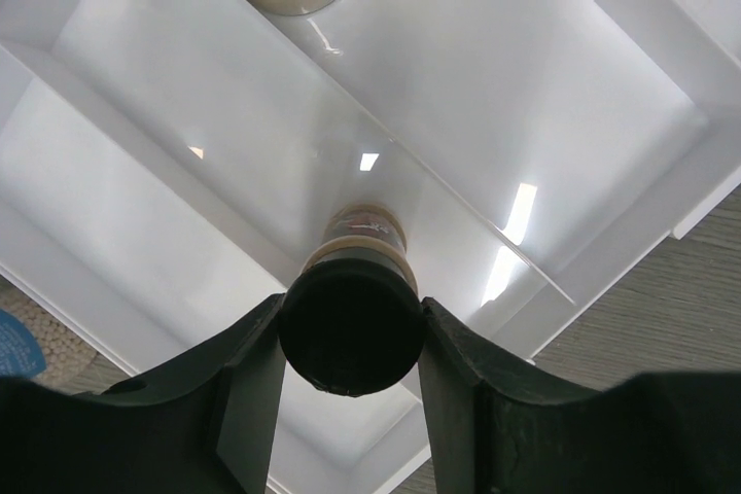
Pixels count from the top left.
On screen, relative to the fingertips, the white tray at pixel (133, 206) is higher.
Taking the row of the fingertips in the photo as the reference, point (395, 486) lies below it.
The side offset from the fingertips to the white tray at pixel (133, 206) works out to 113mm to the left.
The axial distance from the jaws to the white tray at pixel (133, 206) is 84mm.
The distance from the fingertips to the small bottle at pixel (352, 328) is 33mm.
